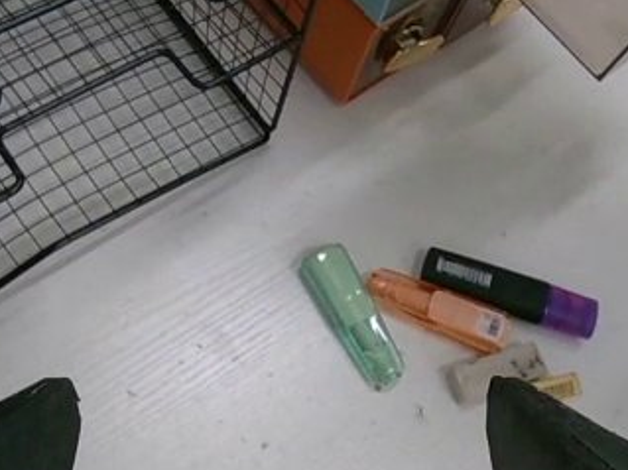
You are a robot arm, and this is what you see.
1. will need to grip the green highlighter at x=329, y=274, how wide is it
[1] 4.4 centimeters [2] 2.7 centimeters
[2]
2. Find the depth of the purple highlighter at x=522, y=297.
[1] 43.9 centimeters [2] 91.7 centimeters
[1]
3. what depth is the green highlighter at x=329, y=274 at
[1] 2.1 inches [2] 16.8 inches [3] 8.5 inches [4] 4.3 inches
[2]
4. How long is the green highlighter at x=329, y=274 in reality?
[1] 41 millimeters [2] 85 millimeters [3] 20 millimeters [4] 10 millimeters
[2]
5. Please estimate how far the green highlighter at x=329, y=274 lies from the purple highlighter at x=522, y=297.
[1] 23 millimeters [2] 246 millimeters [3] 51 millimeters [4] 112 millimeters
[4]
